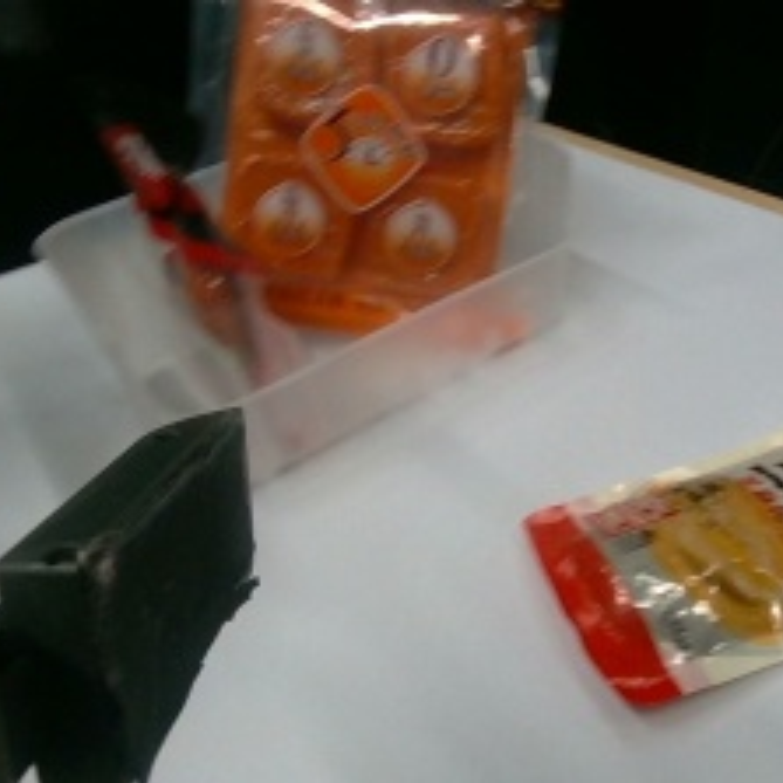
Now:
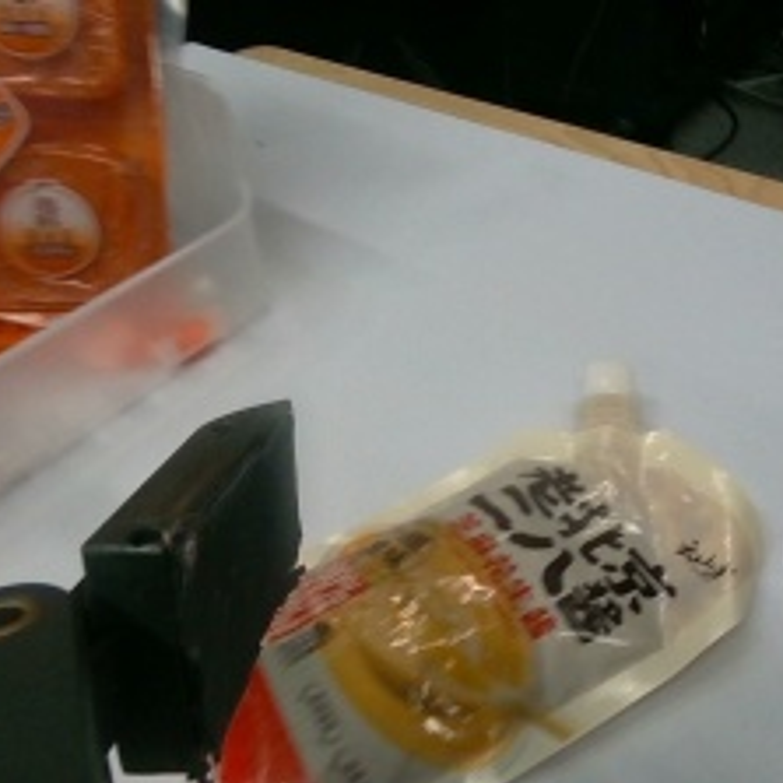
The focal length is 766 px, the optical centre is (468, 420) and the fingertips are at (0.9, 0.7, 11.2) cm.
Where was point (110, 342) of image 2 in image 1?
[458, 326]
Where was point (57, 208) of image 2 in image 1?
[431, 222]
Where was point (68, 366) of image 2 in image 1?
[435, 336]
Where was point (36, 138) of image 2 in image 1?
[427, 170]
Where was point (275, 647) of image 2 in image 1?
[611, 542]
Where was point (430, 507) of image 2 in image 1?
[713, 471]
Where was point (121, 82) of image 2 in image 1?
[490, 136]
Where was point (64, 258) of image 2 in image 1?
[426, 259]
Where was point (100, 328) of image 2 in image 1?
[455, 314]
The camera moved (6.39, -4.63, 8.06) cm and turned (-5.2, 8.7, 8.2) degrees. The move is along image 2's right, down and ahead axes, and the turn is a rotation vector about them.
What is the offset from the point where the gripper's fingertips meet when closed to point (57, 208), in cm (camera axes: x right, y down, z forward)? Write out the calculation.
Match in image 1: (431, 222)
Lens distortion: small
Corrected for the turn = (431, 222) rotated by (5.2, -8.7, -8.2) degrees = (275, 157)
Parallax in x = 275 - 57 = 218 px
Pixels from centre = 275 - 468 = -193 px
Depth = (focal length × move right - pixels from centre × move ahead) / parallax = (766 × 6.39 - (-193) × 8.06) / 218 = (4894.74 - (-1555.58)) / 218 = 6450.32 / 218 = 29.6 cm
Right of the camera = (x - centre x) × depth / focal length = (57 - 468) × 29.6 / 766 = -15.9 cm
Down from the camera = (y - centre y) × depth / focal length = (208 - 420) × 29.6 / 766 = -8.2 cm
Offset = (right, down, depth) - fingertips = (-15.9, -8.2, 29.6) - (0.9, 0.7, 11.2) = (-16.8, -8.9, 18.4) cm
If I closed now, would that point be between the fingertips? no
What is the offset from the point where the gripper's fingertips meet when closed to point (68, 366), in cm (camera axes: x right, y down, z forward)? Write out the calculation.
Match in image 1: (435, 336)
Lens distortion: small
Corrected for the turn = (435, 336) rotated by (5.2, -8.7, -8.2) degrees = (299, 277)
Parallax in x = 299 - 68 = 231 px
Pixels from centre = 299 - 468 = -169 px
Depth = (focal length × move right - pixels from centre × move ahead) / parallax = (766 × 6.39 - (-169) × 8.06) / 231 = (4894.74 - (-1362.14)) / 231 = 6256.88 / 231 = 27.1 cm
Right of the camera = (x - centre x) × depth / focal length = (68 - 468) × 27.1 / 766 = -14.2 cm
Down from the camera = (y - centre y) × depth / focal length = (366 - 420) × 27.1 / 766 = -1.9 cm
Offset = (right, down, depth) - fingertips = (-14.2, -1.9, 27.1) - (0.9, 0.7, 11.2) = (-15.1, -2.6, 15.9) cm
If I closed now, would that point be between the fingertips? no
